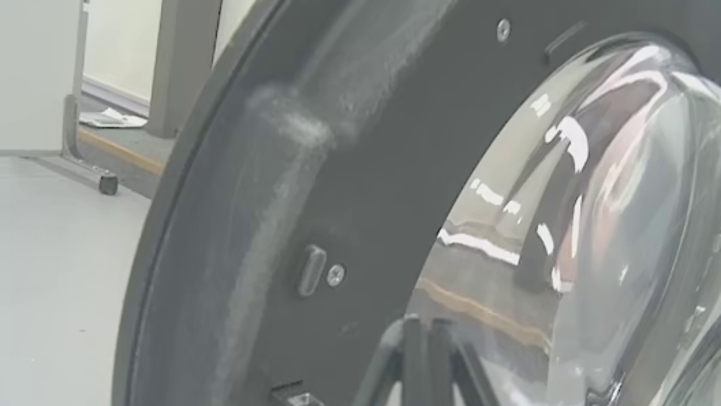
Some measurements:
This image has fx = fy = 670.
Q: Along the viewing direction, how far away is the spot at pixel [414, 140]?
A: By my estimate, the spot at pixel [414, 140] is 22.4 cm from the camera.
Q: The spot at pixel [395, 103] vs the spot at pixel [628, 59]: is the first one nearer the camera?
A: Yes
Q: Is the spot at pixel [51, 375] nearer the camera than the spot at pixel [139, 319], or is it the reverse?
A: In this photo, of the spot at pixel [51, 375] and the spot at pixel [139, 319], the one closer to the camera is the spot at pixel [139, 319].
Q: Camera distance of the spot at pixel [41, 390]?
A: In camera coordinates, the spot at pixel [41, 390] has a depth of 102.0 cm.
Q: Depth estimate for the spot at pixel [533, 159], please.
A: The range from the camera to the spot at pixel [533, 159] is 24.7 cm.
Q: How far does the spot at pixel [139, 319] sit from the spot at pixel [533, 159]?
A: distance from the spot at pixel [533, 159] to the spot at pixel [139, 319] is roughly 14.4 cm
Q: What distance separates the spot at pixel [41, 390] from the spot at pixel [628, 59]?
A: The distance of the spot at pixel [41, 390] from the spot at pixel [628, 59] is about 100.2 cm.
